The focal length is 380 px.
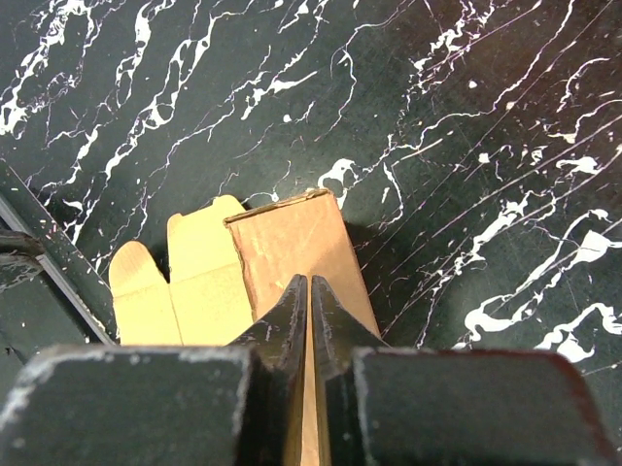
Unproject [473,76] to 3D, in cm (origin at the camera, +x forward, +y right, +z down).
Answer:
(24.2, 10.2, -10.3)

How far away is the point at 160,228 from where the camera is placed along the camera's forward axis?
0.297m

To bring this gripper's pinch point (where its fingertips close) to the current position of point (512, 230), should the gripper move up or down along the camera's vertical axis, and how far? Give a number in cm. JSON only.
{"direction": "up", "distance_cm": 2.3}

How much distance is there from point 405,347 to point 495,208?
10.3cm

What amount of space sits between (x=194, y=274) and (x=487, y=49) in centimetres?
25.0

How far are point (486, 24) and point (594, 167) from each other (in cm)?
11.2

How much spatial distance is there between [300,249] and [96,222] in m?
0.230

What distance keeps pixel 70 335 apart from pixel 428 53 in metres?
0.349

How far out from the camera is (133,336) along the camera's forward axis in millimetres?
289

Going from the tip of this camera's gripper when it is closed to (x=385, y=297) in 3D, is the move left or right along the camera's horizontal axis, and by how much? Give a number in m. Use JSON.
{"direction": "right", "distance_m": 0.048}

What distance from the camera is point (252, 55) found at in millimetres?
286

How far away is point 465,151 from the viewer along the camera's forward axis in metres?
0.240

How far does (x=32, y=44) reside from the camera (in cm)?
34.8

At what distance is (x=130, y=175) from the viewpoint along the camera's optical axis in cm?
30.8

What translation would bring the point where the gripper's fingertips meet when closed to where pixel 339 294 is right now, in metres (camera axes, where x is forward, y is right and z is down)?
(0.015, 0.012, 0.005)

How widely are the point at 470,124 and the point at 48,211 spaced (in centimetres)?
34.8

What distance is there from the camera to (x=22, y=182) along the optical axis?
34.0cm

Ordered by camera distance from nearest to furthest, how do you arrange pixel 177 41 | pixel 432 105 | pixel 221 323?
pixel 432 105, pixel 221 323, pixel 177 41

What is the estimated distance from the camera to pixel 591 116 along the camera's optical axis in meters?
0.222

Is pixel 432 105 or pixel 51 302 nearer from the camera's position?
pixel 432 105

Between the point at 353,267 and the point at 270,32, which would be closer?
the point at 353,267

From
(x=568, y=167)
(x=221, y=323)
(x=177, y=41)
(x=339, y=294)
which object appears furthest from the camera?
(x=177, y=41)

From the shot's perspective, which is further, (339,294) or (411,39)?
(411,39)

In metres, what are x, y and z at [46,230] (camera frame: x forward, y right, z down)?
(0.333, -0.238, -0.006)

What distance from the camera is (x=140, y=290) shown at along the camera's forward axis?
11.36 inches

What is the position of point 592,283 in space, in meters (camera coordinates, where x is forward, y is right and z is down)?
(0.216, 0.160, 0.027)

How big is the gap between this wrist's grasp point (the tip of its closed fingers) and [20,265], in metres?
0.126
